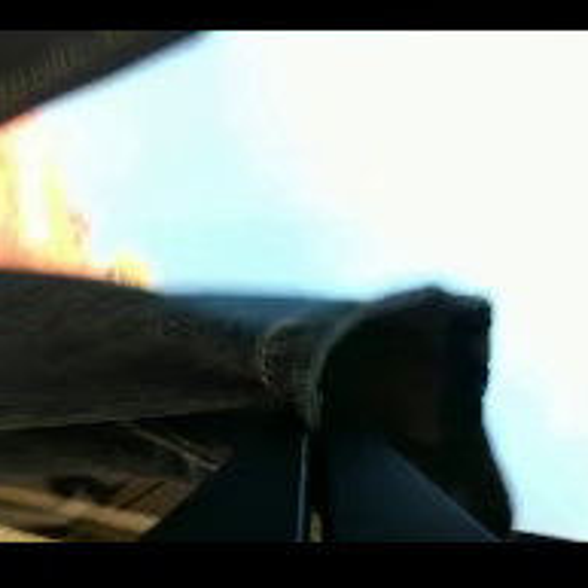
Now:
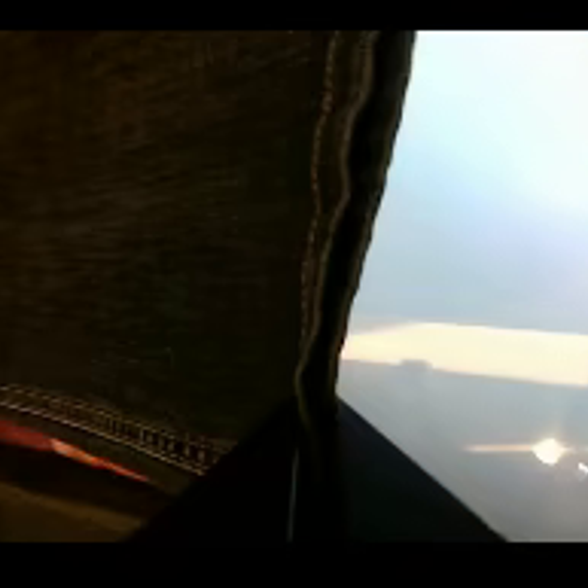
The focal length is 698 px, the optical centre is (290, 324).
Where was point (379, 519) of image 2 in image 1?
on the gripper
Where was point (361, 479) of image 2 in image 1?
on the gripper
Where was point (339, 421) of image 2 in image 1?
on the gripper
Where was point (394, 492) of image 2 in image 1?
on the gripper
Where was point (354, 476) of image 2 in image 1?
on the gripper
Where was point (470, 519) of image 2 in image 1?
on the gripper
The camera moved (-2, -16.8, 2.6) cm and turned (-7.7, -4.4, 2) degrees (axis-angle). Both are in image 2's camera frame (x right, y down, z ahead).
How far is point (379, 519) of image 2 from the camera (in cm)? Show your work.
Same point in image 1: it moves with the camera, so can't triangulate
Depth by eye ≈ 10.8 cm
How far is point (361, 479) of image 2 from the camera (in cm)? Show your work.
Same point in image 1: it moves with the camera, so can't triangulate
Depth by eye ≈ 12.2 cm
